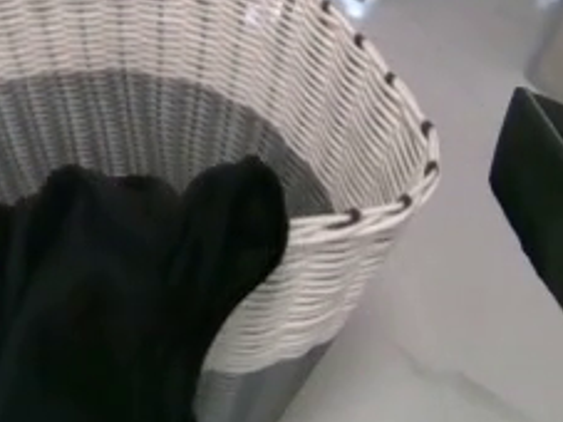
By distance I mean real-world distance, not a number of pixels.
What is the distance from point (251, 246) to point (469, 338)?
2.063 feet

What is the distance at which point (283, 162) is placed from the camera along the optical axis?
0.69m

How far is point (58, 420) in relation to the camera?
422 millimetres

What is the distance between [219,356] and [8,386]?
0.15m

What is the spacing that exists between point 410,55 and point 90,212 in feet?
3.46

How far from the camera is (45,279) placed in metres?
0.38

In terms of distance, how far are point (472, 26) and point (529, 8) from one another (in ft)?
0.43

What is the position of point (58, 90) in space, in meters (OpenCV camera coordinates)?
(-0.211, -0.113, 0.732)

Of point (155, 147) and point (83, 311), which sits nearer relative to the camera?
point (83, 311)

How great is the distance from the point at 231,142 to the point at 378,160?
0.657ft

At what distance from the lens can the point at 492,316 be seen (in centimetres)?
101.6

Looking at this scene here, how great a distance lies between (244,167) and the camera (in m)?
0.41

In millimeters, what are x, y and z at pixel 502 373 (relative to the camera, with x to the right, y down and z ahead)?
(236, 176, 958)

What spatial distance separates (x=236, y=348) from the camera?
519mm

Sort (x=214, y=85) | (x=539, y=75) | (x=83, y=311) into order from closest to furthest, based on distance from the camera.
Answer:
(x=83, y=311), (x=214, y=85), (x=539, y=75)

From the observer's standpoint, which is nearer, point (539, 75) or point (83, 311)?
point (83, 311)

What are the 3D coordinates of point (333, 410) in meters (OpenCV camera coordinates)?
(0.050, 0.210, 0.895)

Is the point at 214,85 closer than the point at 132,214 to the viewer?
No

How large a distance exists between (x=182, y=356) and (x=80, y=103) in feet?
1.30

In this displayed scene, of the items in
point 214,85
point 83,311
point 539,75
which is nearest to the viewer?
point 83,311

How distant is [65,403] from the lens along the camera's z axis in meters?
0.42

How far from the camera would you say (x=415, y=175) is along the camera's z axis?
20.14 inches

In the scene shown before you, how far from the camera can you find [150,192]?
420mm
